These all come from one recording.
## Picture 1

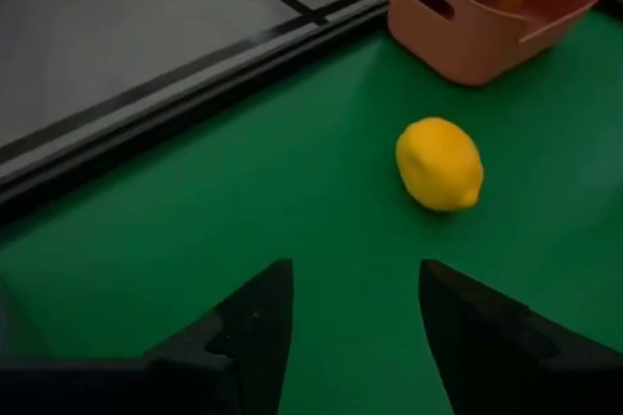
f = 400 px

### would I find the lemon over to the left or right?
right

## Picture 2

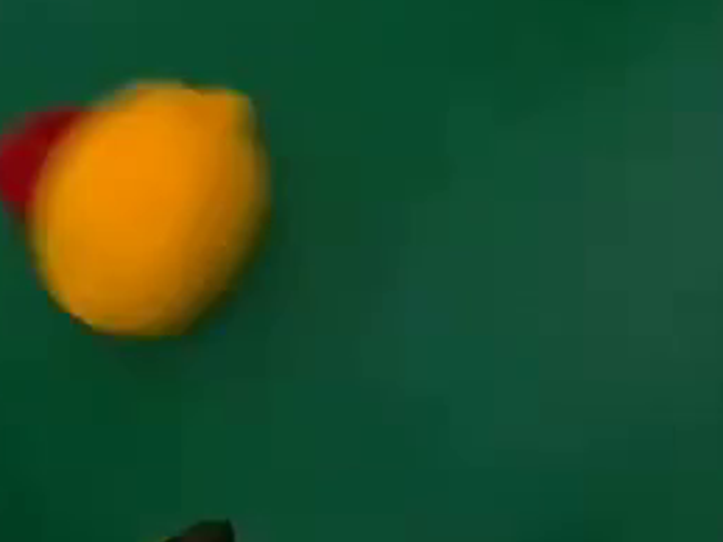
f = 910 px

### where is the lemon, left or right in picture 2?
left

